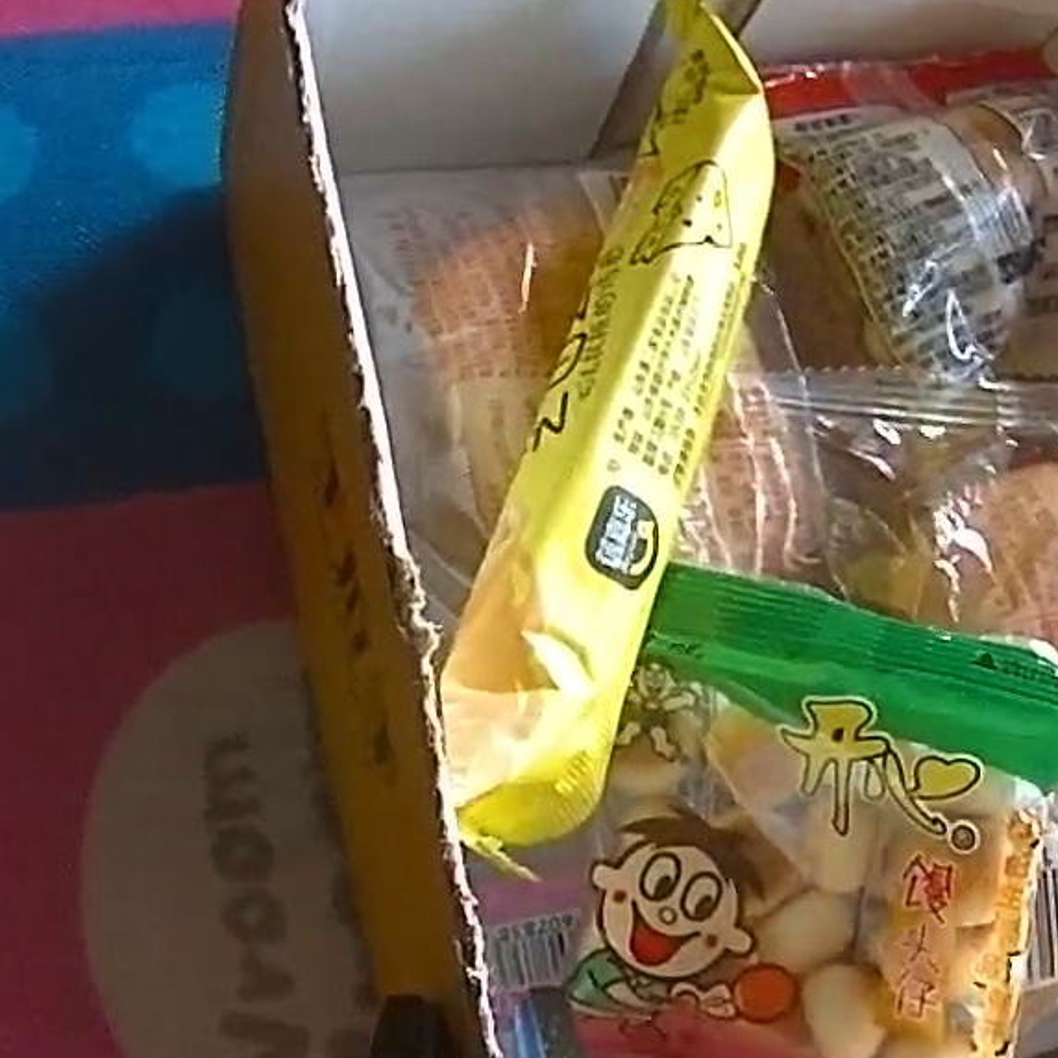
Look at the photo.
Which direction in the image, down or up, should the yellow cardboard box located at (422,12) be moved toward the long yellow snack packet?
down
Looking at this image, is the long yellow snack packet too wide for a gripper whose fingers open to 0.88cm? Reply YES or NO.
YES
